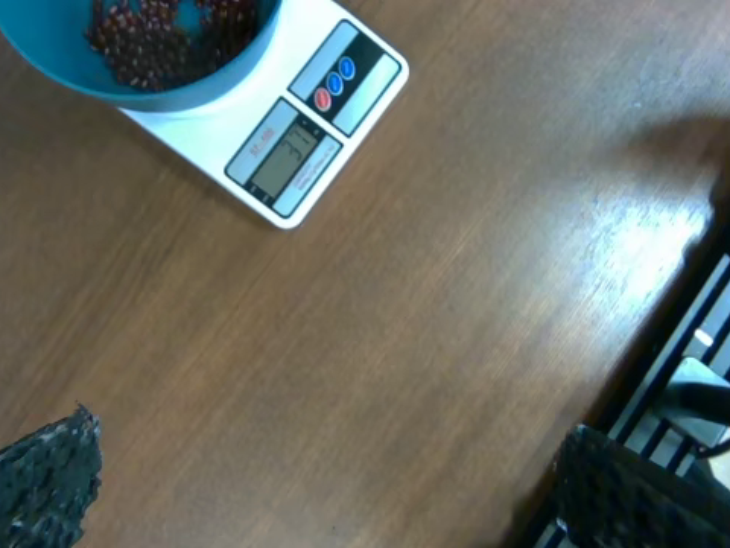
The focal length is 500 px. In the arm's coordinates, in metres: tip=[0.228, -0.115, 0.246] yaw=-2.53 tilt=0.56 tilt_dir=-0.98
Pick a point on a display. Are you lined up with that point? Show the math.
Display: pixel (280, 166)
Spot straight below the gripper: (329, 360)
Error right in the image ≈ -0.036 m
Error up in the image ≈ 0.133 m
Image right, in the arm's axes = (cos(yaw), sin(yaw)) = (cos(-2.53), sin(-2.53)) = (-0.819, -0.574)
Image up, in the arm's axes = (-sin(yaw), cos(yaw)) = (0.574, -0.819)
Move = error right × image right + error up × image up = -0.036 × (-0.819, -0.574) + 0.133 × (0.574, -0.819) = (0.106, -0.088) m
Goal = tip + move = (0.228, -0.115) + (0.106, -0.088) = (0.334, -0.203) m
Length of the move = √(0.106² + (-0.088)²) = 0.138 m
Lined up (within 0.02 m)? 0.138 ≥ 0.02, so no
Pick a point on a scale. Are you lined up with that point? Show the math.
Scale: pixel (272, 137)
Spot straight below the gripper: (329, 360)
Error right in the image ≈ -0.042 m
Error up in the image ≈ 0.153 m
Image right, in the arm's axes = (cos(yaw), sin(yaw)) = (cos(-2.53), sin(-2.53)) = (-0.819, -0.574)
Image up, in the arm's axes = (-sin(yaw), cos(yaw)) = (0.574, -0.819)
Move = error right × image right + error up × image up = -0.042 × (-0.819, -0.574) + 0.153 × (0.574, -0.819) = (0.122, -0.101) m
Goal = tip + move = (0.228, -0.115) + (0.122, -0.101) = (0.350, -0.216) m
Length of the move = √(0.122² + (-0.101)²) = 0.158 m
Lined up (within 0.02 m)? 0.158 ≥ 0.02, so no
